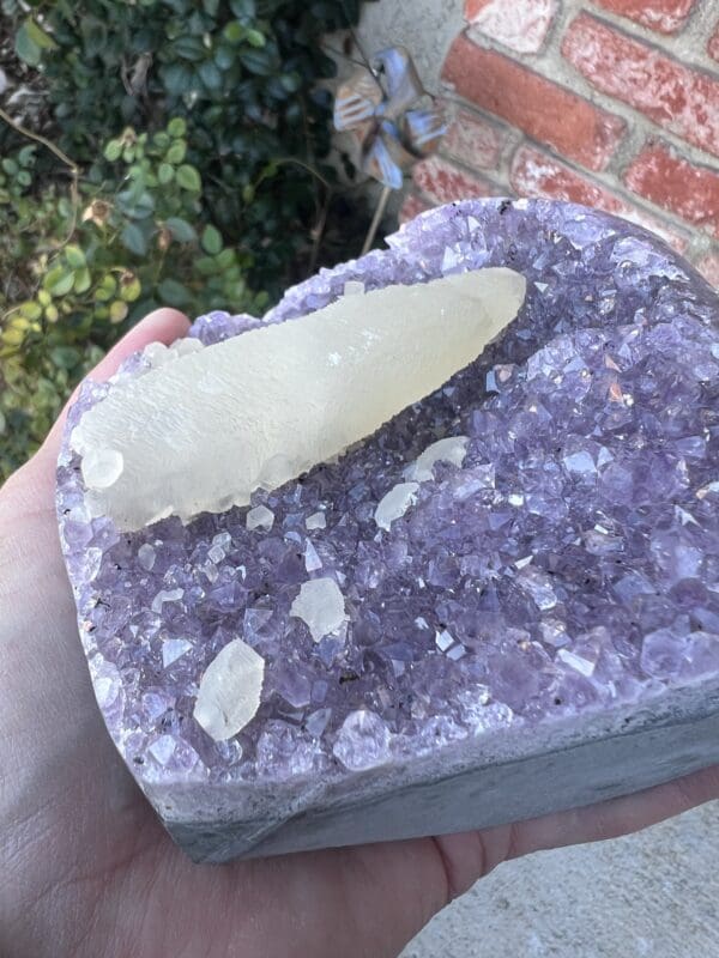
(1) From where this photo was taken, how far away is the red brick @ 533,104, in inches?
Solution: Roughly 55.8 in from the viewpoint.
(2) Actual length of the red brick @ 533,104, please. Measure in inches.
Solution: It measures roughly 7.3 in.
